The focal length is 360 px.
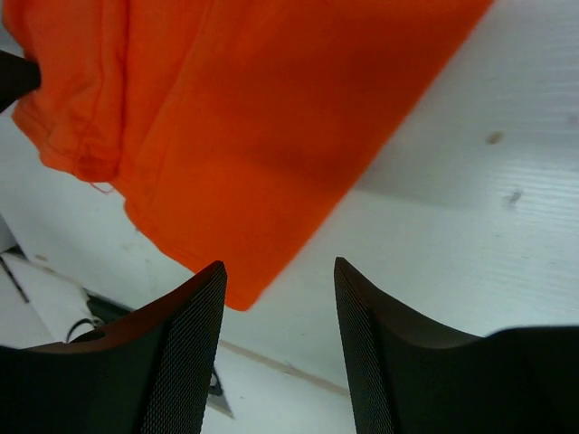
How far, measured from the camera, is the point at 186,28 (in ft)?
0.577

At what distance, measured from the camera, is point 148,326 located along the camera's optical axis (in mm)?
80

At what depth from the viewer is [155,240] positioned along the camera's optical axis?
263 mm

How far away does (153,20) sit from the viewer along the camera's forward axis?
183 mm

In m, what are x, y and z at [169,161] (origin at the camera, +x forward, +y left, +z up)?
(0.219, 0.075, 0.036)

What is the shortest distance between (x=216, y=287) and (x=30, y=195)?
14.16 inches

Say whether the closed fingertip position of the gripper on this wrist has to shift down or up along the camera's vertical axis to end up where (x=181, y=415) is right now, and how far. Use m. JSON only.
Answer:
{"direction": "down", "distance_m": 0.028}

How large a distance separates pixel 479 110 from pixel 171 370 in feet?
0.445

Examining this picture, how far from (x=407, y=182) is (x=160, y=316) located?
0.121m

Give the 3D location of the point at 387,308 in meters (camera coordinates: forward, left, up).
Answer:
(0.091, -0.025, -0.023)

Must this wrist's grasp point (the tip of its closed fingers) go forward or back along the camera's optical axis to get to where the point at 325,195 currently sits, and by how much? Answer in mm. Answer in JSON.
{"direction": "forward", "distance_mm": 37}

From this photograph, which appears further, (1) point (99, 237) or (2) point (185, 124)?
(1) point (99, 237)

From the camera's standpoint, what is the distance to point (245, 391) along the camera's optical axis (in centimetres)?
34.6

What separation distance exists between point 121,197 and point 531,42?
0.280 meters

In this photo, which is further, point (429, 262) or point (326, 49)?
point (429, 262)

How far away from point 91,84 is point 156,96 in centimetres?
4.5

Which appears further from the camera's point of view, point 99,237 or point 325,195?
point 99,237

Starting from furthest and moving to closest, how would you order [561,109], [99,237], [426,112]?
1. [99,237]
2. [426,112]
3. [561,109]

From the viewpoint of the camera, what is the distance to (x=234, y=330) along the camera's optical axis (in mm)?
304

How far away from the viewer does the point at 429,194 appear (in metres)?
0.161

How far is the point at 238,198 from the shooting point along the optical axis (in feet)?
0.689

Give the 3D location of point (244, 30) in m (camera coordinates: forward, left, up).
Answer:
(0.158, 0.021, 0.085)

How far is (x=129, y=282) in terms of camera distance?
36.1 centimetres

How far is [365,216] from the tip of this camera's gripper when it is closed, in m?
0.059

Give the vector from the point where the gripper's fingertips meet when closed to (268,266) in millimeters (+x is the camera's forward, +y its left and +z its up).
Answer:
(82, 10, -11)

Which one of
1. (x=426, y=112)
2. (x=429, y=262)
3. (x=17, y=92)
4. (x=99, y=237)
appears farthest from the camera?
(x=99, y=237)

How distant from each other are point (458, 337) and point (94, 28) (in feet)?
0.764
